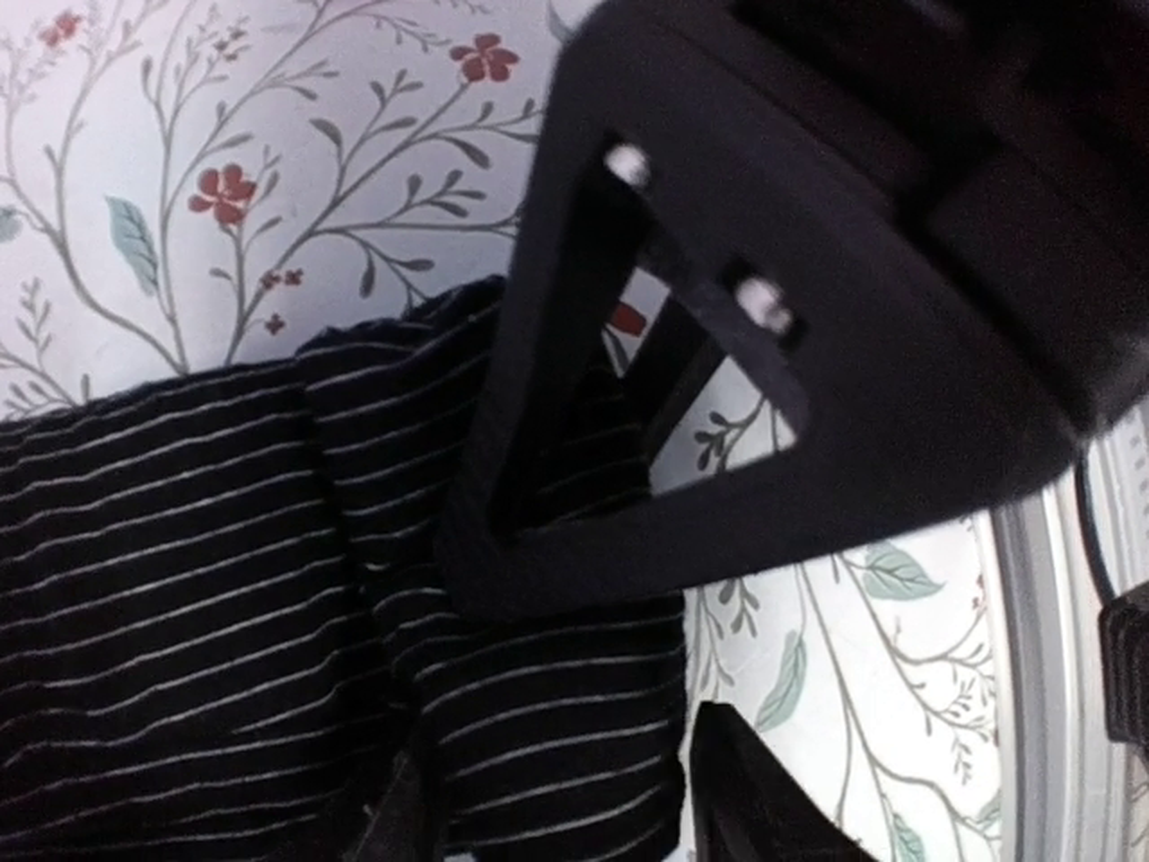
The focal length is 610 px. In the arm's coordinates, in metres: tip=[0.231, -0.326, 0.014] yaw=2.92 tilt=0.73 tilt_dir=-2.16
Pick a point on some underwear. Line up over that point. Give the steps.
Underwear: at (180, 575)
Going straight down, the gripper lands at: (571, 731)
Gap right in the picture ~ -0.066 m
Gap up in the picture ~ 0.024 m
Picture right, in the arm's axes = (cos(yaw), sin(yaw)) = (cos(2.92), sin(2.92)) = (-0.976, 0.220)
Picture up, in the arm's axes = (-sin(yaw), cos(yaw)) = (-0.220, -0.976)
Move = gap right * picture right + gap up * picture up = -0.066 * (-0.976, 0.220) + 0.024 * (-0.220, -0.976) = (0.059, -0.038) m
Target = tip + move = (0.231, -0.326) + (0.059, -0.038) = (0.290, -0.364) m
Distance to move = sqrt(0.059**2 + (-0.038)**2) = 0.070 m
Lined up to begin with (within 0.02 m)? 0.070 >= 0.02, so no
